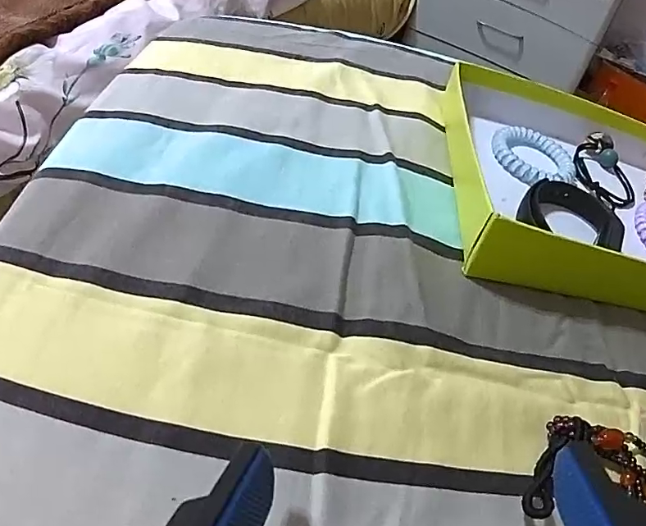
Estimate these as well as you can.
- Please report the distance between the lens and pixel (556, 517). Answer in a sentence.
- From the viewpoint of this photo, pixel (556, 517) is 0.136 metres away.
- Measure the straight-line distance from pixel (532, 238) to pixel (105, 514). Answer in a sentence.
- Pixel (532, 238) and pixel (105, 514) sit about 0.175 metres from each other.
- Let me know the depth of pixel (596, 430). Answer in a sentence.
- The distance from the camera to pixel (596, 430) is 0.148 metres.
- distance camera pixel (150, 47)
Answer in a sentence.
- Looking through the camera, pixel (150, 47) is about 0.303 metres away.
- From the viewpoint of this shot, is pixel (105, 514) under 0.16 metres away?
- yes
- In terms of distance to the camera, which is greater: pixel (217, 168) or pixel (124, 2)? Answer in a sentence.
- Seen from the camera, of pixel (217, 168) and pixel (124, 2) the further one is pixel (124, 2).
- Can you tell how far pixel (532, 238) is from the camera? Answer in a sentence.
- From the viewpoint of this photo, pixel (532, 238) is 0.181 metres away.
